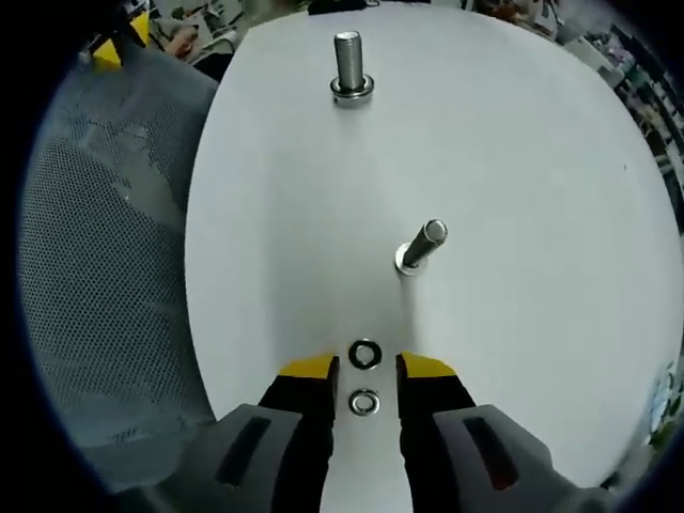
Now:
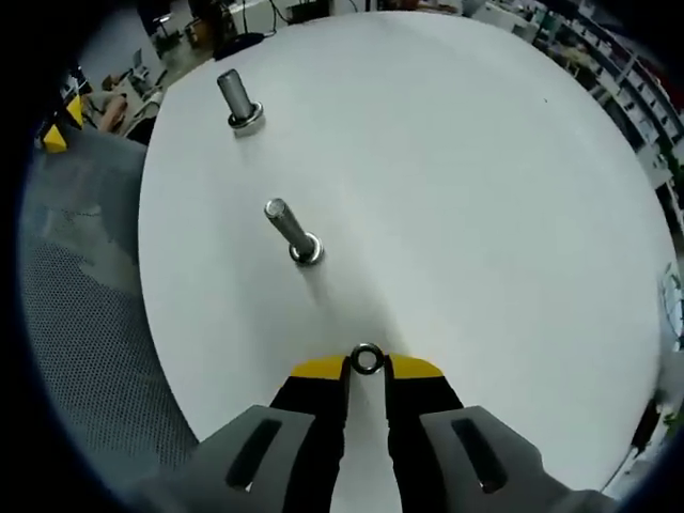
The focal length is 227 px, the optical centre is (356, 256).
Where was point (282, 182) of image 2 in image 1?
[384, 176]
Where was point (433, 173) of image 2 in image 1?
[526, 220]
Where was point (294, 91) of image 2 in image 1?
[403, 76]
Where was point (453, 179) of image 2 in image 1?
[540, 231]
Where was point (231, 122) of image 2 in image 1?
[334, 88]
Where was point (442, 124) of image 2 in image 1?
[541, 169]
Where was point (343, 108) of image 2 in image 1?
[455, 115]
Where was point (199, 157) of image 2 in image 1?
[284, 113]
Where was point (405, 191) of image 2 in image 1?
[500, 231]
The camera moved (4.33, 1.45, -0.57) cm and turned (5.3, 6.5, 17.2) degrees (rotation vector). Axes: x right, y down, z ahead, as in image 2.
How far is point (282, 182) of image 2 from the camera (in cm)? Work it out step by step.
Same point in image 1: (384, 176)
Lens distortion: too large to triangulate
Depth by eye ≈ 16.0 cm
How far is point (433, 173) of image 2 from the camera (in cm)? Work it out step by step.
Same point in image 1: (526, 220)
Lens distortion: too large to triangulate
Depth by eye ≈ 16.2 cm
